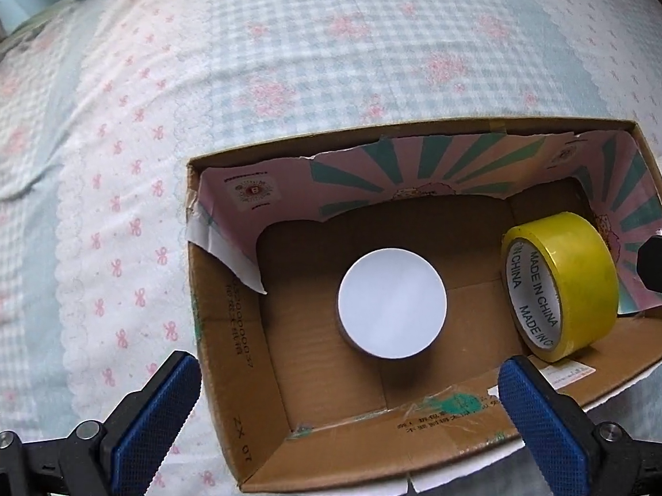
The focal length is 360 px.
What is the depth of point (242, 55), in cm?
30.1
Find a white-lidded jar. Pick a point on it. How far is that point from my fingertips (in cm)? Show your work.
Where the fingertips would meet: pixel (352, 348), depth ≈ 13.1 cm
White-lidded jar: pixel (390, 294), depth ≈ 21.5 cm
Forward = object depth − fingertip depth = 21.5 − 13.1 = 8.4 cm
Right of the fingertips ≈ 2.3 cm
Down from the fingertips ≈ -1.1 cm
Distance = √(forward² + right² + down²) = √(8.4² + 2.3² + (-1.1)²) = 8.8 cm
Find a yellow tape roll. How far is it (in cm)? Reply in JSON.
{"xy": [559, 279], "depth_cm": 17.4}
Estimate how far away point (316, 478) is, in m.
0.140
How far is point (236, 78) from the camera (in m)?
0.294
